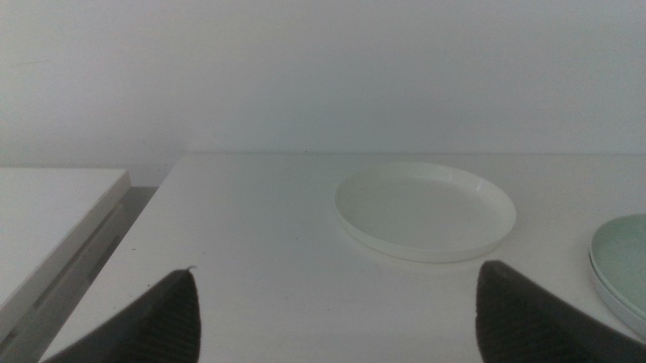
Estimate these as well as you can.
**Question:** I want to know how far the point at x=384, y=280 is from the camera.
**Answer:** Around 15.3 inches.

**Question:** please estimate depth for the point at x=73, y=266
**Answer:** Around 17.9 inches.

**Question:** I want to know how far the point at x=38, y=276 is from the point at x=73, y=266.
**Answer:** Around 2.3 inches.

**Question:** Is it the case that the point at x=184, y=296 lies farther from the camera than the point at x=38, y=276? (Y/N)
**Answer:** N.

